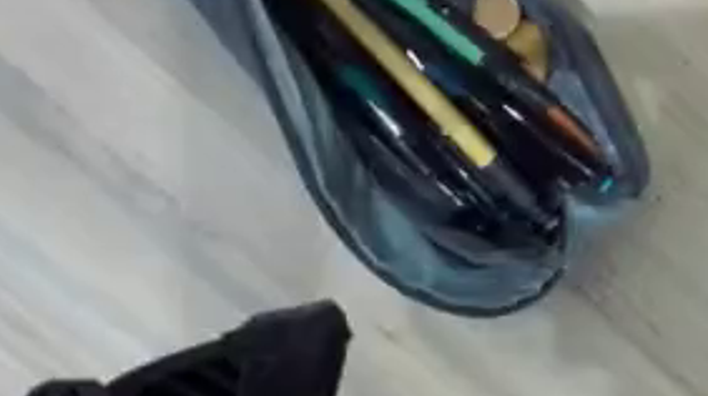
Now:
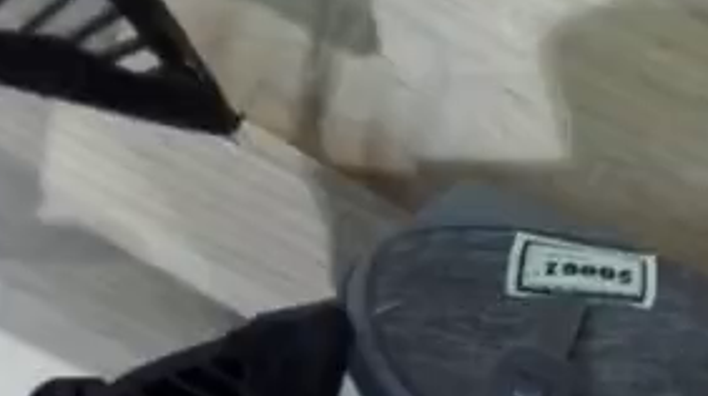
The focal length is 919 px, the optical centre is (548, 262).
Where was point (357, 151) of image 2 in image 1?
out of view
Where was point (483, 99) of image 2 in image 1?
out of view
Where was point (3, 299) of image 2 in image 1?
out of view
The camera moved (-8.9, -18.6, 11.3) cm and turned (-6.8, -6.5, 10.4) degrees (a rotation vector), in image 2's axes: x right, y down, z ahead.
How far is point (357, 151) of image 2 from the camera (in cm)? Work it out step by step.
Same point in image 1: out of view, so can't triangulate
Depth by eye ~ 26.8 cm
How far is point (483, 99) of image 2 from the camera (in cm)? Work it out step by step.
Same point in image 1: out of view, so can't triangulate
Depth by eye ~ 25.9 cm
